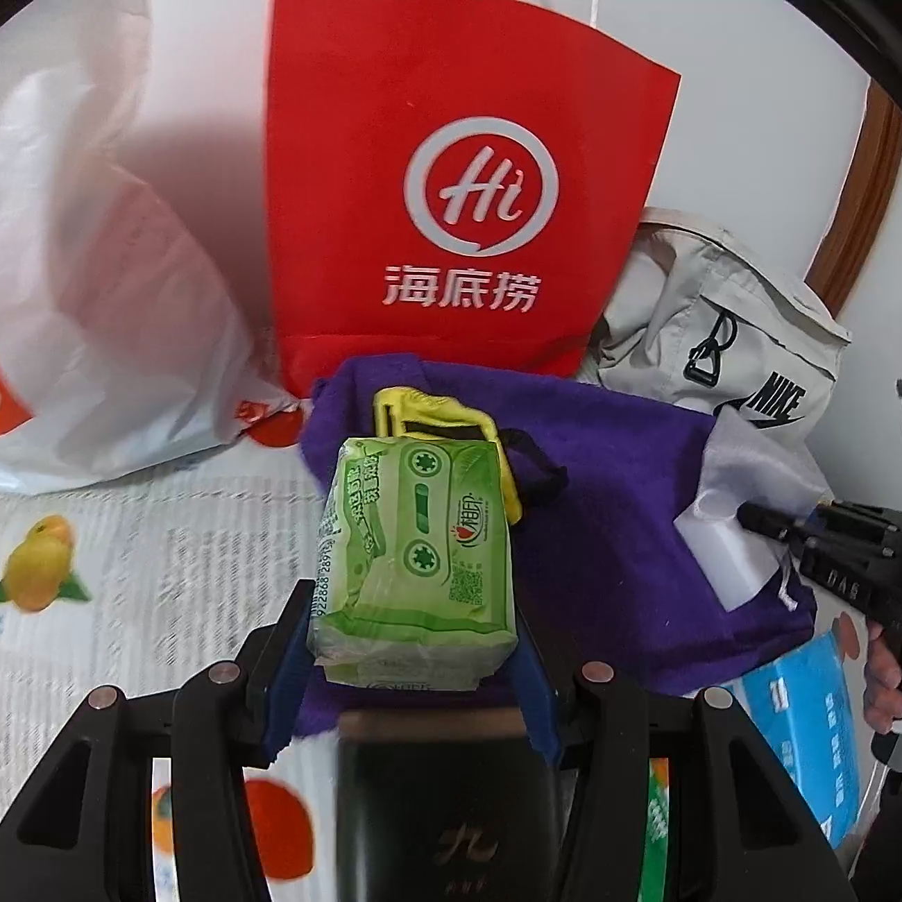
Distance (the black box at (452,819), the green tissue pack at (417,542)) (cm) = 9.3
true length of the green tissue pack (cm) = 7.2
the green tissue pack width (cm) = 4.9
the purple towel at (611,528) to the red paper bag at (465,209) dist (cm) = 21.1
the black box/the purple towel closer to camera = black box
